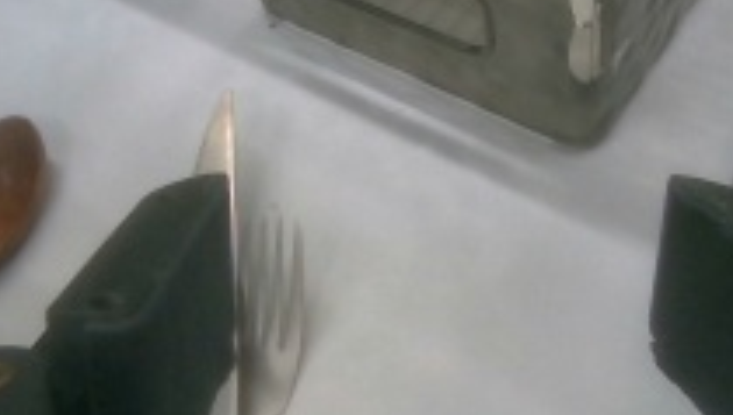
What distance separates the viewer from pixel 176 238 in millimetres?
82

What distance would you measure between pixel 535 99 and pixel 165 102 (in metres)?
0.145

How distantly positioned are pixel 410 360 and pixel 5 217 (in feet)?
0.501

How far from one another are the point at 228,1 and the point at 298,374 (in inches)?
6.62

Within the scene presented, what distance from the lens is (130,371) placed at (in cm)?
6.8

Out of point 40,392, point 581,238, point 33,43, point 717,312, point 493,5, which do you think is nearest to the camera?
point 40,392

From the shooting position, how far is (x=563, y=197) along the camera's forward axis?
0.786ft

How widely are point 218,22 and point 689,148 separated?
0.622ft

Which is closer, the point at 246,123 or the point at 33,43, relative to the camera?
the point at 246,123

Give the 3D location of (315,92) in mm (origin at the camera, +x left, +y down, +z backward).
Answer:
(19, -43, -283)

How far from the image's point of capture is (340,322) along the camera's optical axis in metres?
0.235

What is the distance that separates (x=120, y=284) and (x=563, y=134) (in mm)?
191

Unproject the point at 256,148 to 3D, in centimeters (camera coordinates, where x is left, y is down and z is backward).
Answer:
(4.0, -2.2, -27.6)

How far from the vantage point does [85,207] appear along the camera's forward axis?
0.279 metres

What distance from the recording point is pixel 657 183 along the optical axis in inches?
9.24

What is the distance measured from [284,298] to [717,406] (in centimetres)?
16.8

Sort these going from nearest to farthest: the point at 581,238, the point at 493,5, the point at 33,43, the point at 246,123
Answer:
the point at 493,5
the point at 581,238
the point at 246,123
the point at 33,43

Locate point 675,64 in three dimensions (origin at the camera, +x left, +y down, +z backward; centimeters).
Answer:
(-10.5, -4.9, -25.5)

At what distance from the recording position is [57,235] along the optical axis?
0.275 metres

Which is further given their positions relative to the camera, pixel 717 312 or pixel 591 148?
pixel 591 148

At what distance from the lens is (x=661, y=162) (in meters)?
0.238

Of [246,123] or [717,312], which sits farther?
[246,123]

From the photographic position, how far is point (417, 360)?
0.224 m
